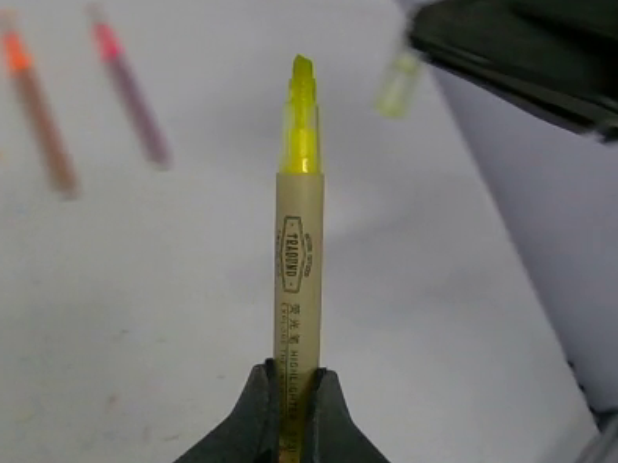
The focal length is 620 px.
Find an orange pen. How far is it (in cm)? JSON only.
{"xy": [13, 49], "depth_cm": 36.4}
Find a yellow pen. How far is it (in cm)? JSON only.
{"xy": [300, 178], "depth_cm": 12.8}
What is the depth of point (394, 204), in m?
0.57
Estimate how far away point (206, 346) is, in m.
0.39
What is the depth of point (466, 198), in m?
0.66
